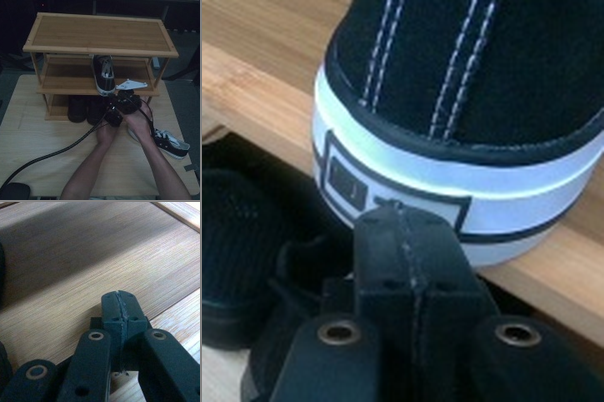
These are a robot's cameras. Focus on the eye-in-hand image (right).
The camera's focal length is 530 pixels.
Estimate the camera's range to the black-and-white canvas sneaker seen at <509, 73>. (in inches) 4.5 in
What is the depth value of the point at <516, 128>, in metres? 0.120 m
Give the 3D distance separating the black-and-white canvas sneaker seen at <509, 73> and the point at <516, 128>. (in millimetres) 12 mm
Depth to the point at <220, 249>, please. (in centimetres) 24.1 cm
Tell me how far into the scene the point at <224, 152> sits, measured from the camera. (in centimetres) 23.6 cm
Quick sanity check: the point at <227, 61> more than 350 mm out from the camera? no
